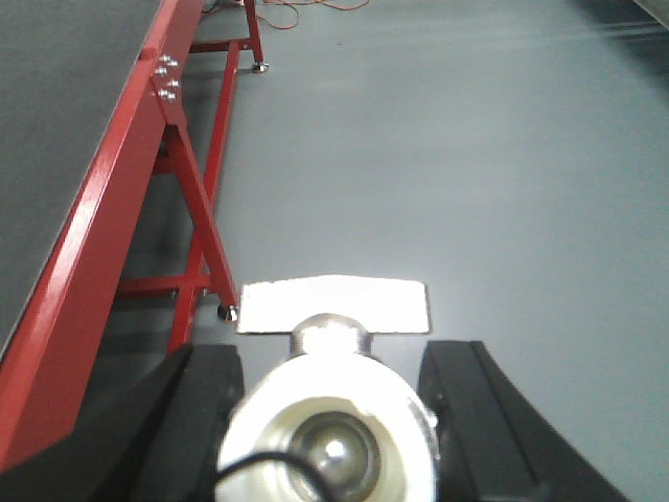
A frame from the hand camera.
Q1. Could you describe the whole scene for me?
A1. A shiny, rounded metal object with a round opening is held between two dark gripper fingers at the bottom of the view, with a flat, pale bar extending sideways behind it. Beyond it is a smooth grey floor, and a red metal frame with bolts and angled legs runs along the left side. Some thin orange-red cable is visible near the top.

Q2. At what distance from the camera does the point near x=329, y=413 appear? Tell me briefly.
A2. Estimated at 0.4 feet.

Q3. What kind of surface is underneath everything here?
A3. A smooth grey floor

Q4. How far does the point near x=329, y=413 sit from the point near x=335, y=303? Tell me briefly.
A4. Just about 0.4 feet.

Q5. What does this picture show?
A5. It shows a gripper holding a shiny metal object with a flat, pale bar, above a grey floor beside a red metal frame.

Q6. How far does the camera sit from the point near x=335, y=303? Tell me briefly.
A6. 0.8 feet.

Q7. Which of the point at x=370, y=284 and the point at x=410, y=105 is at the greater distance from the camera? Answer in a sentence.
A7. The point at x=410, y=105 is further away.

